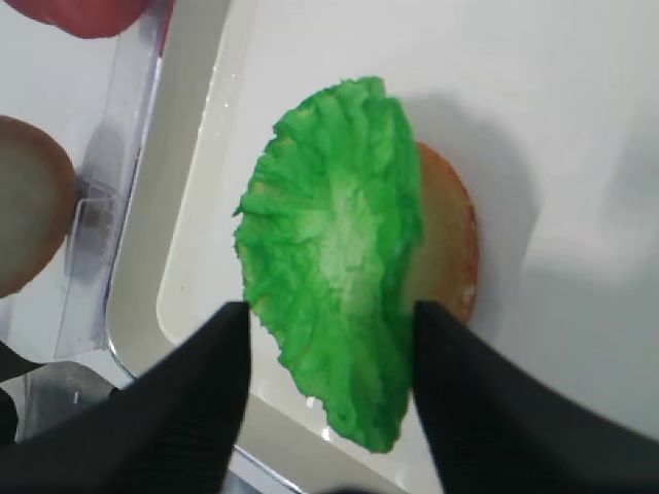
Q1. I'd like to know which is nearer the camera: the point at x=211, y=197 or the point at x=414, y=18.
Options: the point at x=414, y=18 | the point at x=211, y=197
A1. the point at x=414, y=18

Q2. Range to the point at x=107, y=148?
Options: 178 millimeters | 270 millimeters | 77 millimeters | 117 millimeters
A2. 270 millimeters

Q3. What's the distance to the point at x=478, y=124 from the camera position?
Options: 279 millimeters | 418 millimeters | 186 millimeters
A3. 186 millimeters

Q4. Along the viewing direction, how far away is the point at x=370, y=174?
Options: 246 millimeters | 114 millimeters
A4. 114 millimeters

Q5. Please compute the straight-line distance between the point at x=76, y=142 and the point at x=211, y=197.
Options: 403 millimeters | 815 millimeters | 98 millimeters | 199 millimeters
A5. 98 millimeters

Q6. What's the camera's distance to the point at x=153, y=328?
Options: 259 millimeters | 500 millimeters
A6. 259 millimeters

